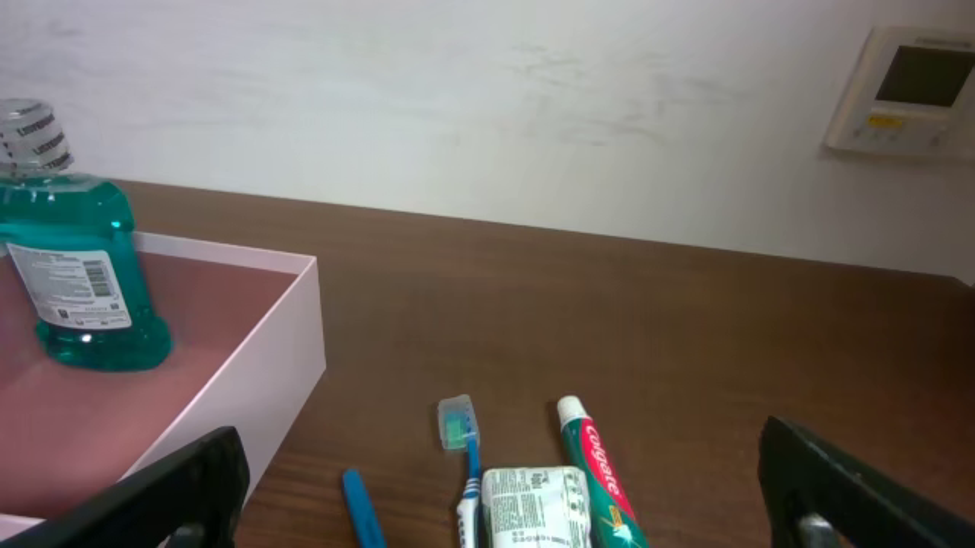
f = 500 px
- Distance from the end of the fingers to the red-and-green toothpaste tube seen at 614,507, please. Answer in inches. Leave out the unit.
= 7.9
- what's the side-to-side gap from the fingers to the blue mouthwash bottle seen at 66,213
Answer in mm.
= left by 236
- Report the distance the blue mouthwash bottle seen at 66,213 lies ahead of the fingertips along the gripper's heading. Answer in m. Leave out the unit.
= 0.191
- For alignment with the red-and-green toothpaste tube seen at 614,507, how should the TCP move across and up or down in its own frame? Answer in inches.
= right by 2.7, down by 5.9
